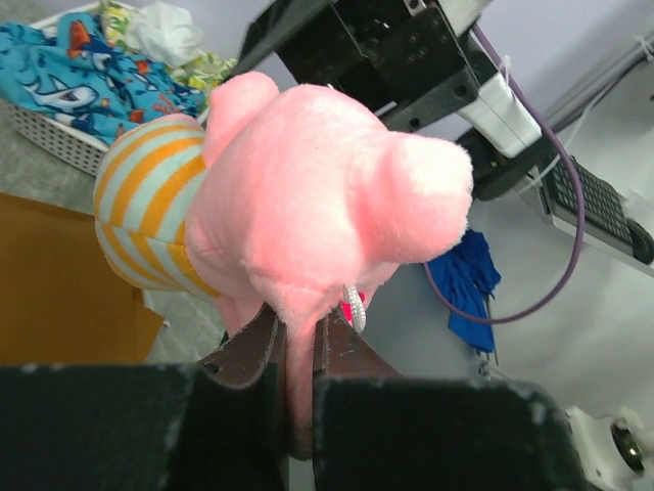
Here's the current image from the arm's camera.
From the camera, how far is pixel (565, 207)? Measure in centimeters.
about 63 cm
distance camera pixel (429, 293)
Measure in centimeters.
about 88 cm
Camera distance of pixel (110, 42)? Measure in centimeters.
about 59 cm
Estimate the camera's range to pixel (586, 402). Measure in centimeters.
about 128 cm
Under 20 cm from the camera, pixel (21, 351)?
no
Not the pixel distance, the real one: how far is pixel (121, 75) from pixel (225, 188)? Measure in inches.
about 20 in
